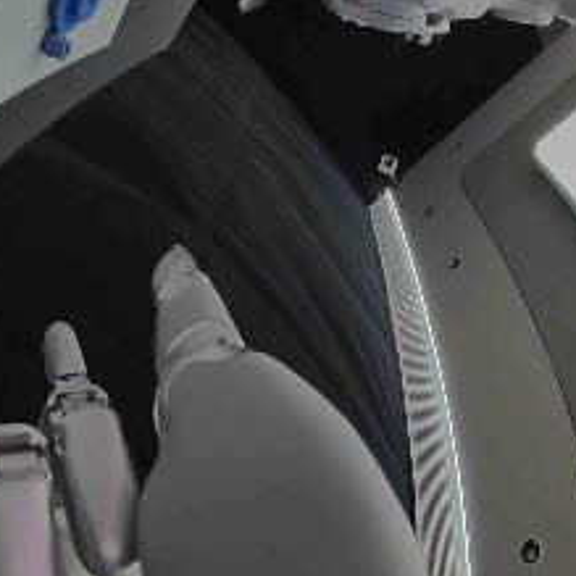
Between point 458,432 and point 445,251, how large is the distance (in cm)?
101.3

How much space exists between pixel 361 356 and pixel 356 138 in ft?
5.808

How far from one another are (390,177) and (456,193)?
713mm

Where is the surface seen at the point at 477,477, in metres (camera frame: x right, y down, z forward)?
(0.942, 0.635, 1.525)

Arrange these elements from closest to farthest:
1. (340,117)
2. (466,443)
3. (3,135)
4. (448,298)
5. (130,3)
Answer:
(3,135), (130,3), (466,443), (448,298), (340,117)

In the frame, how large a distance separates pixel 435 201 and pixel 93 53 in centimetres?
267.8

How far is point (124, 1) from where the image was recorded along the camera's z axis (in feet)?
1.124

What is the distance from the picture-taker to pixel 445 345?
6.736 ft

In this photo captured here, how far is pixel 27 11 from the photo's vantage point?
188mm

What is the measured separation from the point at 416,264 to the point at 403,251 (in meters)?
0.185

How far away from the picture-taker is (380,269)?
8.974 ft

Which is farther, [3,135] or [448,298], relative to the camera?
[448,298]

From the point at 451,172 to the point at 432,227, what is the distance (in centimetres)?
42.6

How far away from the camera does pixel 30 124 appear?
1.081 ft

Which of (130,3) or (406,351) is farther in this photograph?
(406,351)

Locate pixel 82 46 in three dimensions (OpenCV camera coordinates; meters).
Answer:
(-0.201, -0.229, 0.325)

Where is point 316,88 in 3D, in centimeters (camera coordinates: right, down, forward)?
(27.3, -119.2, 263.8)

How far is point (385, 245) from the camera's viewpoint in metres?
2.891

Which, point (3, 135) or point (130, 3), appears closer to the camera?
point (3, 135)

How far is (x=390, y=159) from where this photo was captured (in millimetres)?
3055

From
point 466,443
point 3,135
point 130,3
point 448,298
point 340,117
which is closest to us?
point 3,135

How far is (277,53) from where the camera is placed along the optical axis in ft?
8.144

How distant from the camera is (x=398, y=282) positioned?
259.4 cm
